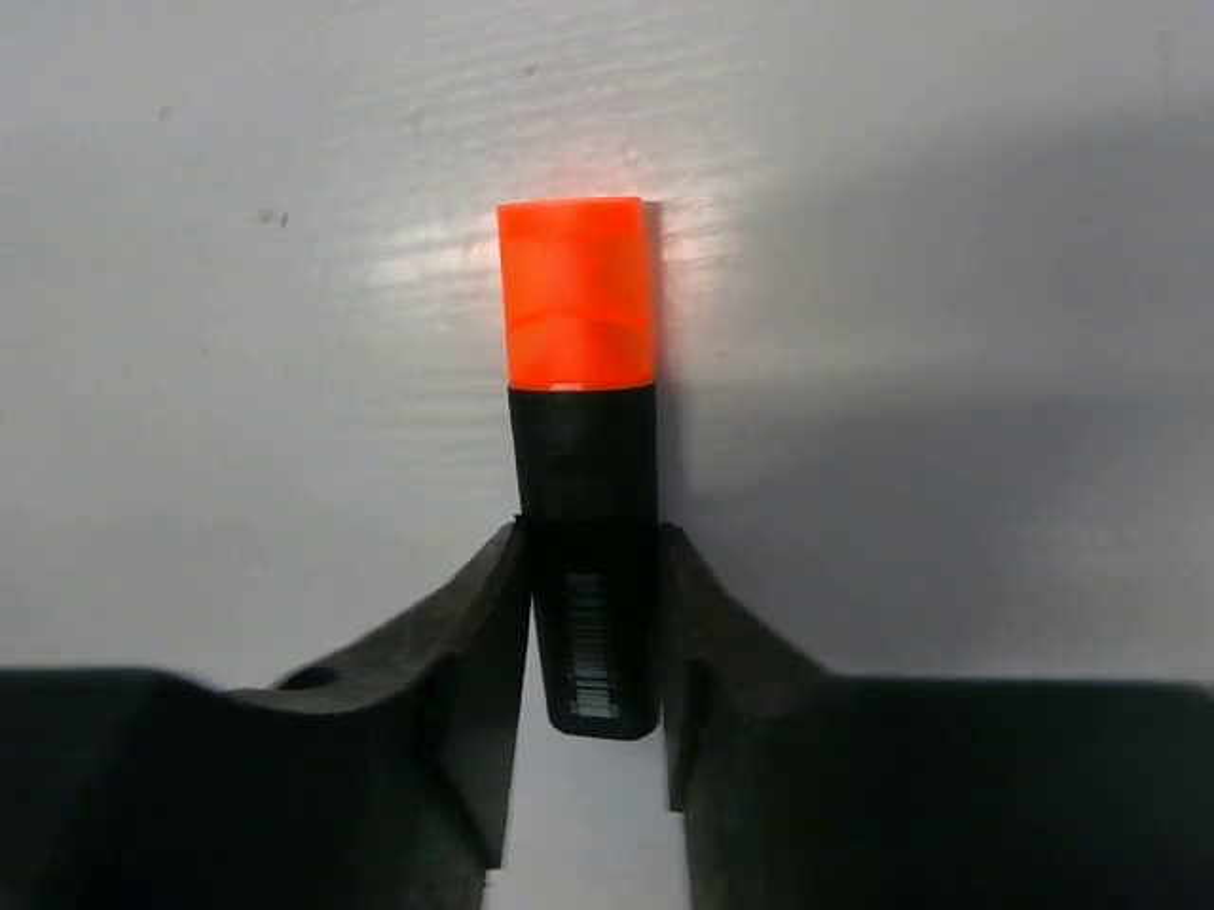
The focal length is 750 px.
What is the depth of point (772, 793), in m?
0.044
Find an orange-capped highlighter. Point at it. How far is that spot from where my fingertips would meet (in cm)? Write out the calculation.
Where the fingertips would meet: at (594, 545), depth: about 14.9 cm
Orange-capped highlighter: at (575, 254), depth: about 12.0 cm
Forward = object depth - fingertip depth = 12.0 - 14.9 = -2.9 cm
Right of the fingertips: about -0.2 cm
Down from the fingertips: about -5.0 cm
Distance = sqrt(forward^2 + right^2 + down^2) = sqrt((-2.9)^2 + (-0.2)^2 + (-5.0)^2) = 5.8 cm
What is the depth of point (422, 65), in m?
0.137
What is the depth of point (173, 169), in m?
0.154
